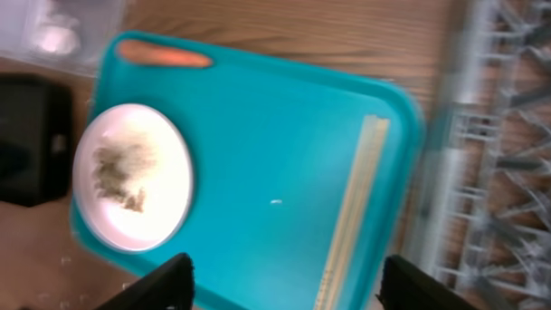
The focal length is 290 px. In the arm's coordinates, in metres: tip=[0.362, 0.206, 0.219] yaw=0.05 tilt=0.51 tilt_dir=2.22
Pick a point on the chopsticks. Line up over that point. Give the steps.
Chopsticks: at (354, 217)
Where the gripper would land: (351, 192)
Gap right in the picture ≈ 0.004 m
Gap up in the picture ≈ -0.026 m
Picture right, in the arm's axes = (cos(yaw), sin(yaw)) = (cos(0.05), sin(0.05)) = (0.999, 0.050)
Picture up, in the arm's axes = (-sin(yaw), cos(yaw)) = (-0.050, 0.999)
Move = gap right × picture right + gap up × picture up = 0.004 × (0.999, 0.050) + (-0.026) × (-0.050, 0.999) = (0.005, -0.026) m
Goal = tip + move = (0.362, 0.206) + (0.005, -0.026) = (0.367, 0.180) m
Distance to move = √(0.005² + (-0.026)²) = 0.026 m
Lined up to begin with (within 0.02 m)? 0.026 ≥ 0.02, so no
